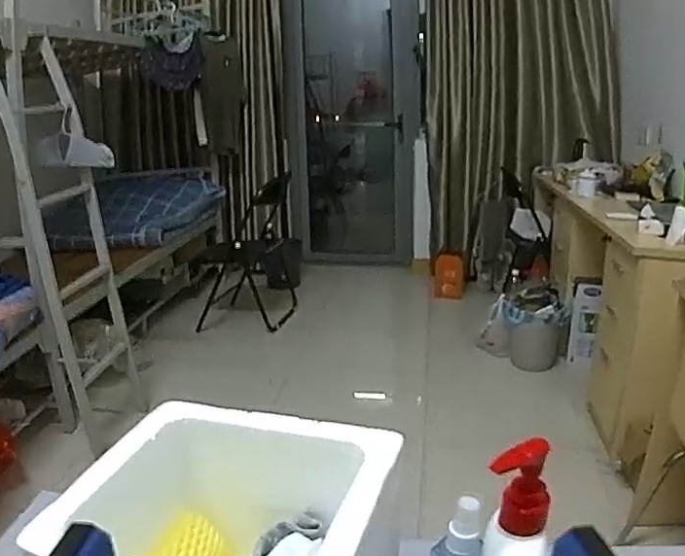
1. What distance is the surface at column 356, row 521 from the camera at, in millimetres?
around 285 mm
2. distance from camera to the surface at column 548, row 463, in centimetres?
around 183.1 cm
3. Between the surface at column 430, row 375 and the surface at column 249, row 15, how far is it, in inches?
around 99.8 in
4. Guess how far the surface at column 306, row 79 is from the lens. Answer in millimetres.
around 3812 mm
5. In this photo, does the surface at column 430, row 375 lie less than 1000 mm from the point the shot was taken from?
no
